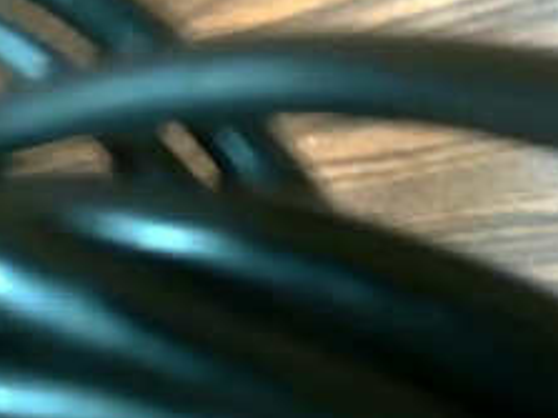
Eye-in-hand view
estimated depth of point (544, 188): 20.6 centimetres.
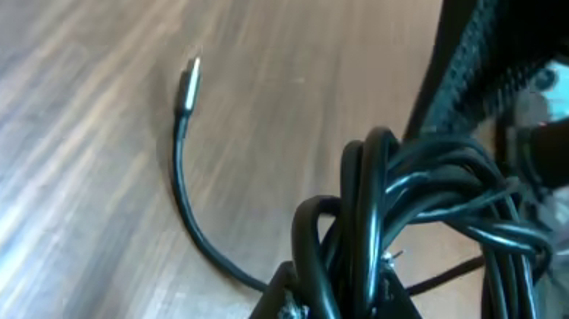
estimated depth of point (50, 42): 23.8 centimetres.
